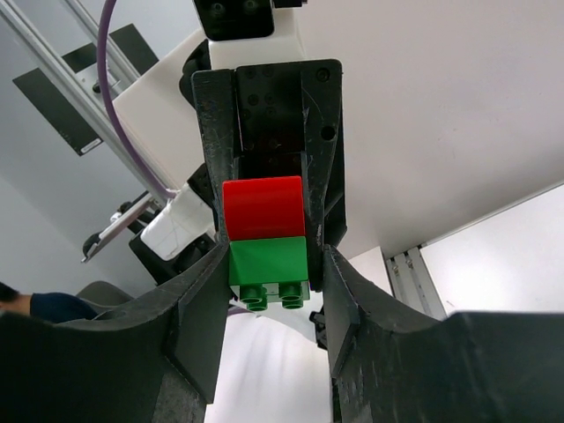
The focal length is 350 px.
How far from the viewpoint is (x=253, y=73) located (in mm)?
198

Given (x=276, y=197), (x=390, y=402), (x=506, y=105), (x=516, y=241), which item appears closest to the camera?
(x=390, y=402)

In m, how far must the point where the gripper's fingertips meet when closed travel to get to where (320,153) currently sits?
0.059

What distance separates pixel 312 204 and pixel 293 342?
55.7cm

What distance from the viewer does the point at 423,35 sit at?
563 millimetres

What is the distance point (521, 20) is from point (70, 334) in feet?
2.323

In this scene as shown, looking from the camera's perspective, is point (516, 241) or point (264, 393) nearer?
point (516, 241)

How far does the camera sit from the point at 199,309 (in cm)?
9.9

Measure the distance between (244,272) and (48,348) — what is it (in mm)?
97

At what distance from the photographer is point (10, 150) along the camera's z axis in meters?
2.241

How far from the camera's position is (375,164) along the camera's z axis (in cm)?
66.4

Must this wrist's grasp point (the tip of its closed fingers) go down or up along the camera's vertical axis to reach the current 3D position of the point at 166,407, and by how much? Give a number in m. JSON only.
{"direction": "down", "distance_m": 0.026}

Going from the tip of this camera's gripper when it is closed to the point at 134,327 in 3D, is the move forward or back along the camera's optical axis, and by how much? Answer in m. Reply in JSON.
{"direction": "back", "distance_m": 0.087}

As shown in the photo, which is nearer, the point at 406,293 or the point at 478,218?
the point at 406,293

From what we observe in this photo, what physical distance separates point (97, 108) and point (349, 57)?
459 millimetres

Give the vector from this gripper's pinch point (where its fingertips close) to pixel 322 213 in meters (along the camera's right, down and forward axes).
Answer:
(0.021, -0.017, 0.014)

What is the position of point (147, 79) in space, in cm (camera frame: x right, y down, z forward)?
(-25.1, -22.9, 60.7)

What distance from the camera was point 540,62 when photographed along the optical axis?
562 millimetres

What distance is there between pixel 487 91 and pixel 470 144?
0.094 meters

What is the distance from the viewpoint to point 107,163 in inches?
88.08

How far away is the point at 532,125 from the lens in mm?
605

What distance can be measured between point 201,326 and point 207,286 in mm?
12

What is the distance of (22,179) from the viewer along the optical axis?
232.0cm

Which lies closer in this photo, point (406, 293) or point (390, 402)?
point (390, 402)

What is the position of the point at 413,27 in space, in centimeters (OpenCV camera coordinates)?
(20.2, -29.6, 55.9)

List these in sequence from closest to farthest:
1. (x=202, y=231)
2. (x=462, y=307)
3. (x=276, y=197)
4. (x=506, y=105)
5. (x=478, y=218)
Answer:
(x=276, y=197), (x=202, y=231), (x=462, y=307), (x=506, y=105), (x=478, y=218)

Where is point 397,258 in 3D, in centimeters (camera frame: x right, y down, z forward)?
(22.0, 10.1, 70.4)
